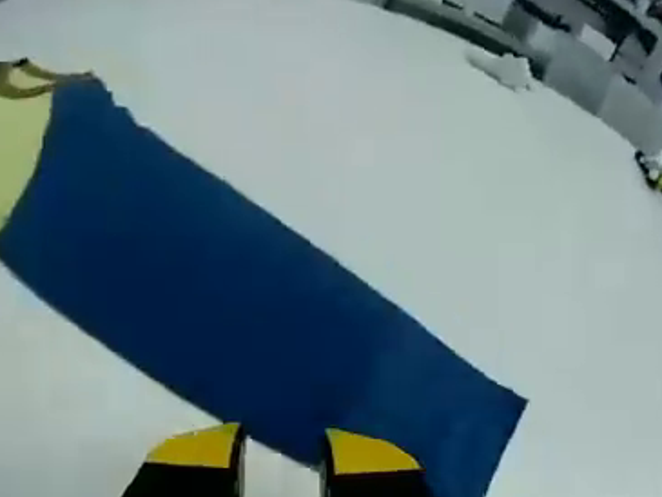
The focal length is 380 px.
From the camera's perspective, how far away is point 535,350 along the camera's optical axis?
0.22m

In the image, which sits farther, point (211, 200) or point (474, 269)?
point (474, 269)

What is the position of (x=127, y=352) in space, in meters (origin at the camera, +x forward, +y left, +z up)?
(0.150, 0.090, -0.047)

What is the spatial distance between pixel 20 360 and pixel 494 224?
330 millimetres

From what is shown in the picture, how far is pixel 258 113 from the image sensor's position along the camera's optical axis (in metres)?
0.31

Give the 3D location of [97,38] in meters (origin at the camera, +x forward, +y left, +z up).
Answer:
(0.364, 0.282, 0.269)

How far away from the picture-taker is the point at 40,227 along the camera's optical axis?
6.80 inches

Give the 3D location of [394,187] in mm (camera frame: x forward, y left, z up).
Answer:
(287, -49, 46)

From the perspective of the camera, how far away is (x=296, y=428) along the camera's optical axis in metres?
0.15

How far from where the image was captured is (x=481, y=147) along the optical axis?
1.273 feet

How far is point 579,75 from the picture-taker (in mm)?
1474

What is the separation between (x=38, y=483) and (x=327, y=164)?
26.8 centimetres

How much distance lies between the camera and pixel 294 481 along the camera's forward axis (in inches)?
5.36

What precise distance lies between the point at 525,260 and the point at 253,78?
0.986 ft

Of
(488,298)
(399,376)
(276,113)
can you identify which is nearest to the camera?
(399,376)

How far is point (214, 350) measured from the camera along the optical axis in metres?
0.16

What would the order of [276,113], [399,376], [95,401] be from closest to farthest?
[95,401]
[399,376]
[276,113]

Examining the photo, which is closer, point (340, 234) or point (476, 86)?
point (340, 234)

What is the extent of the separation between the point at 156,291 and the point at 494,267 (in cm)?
22.0

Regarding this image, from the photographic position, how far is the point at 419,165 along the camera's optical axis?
32.0 cm

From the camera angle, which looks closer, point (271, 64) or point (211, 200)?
point (211, 200)

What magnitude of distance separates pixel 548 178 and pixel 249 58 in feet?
1.22

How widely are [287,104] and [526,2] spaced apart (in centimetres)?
243.2
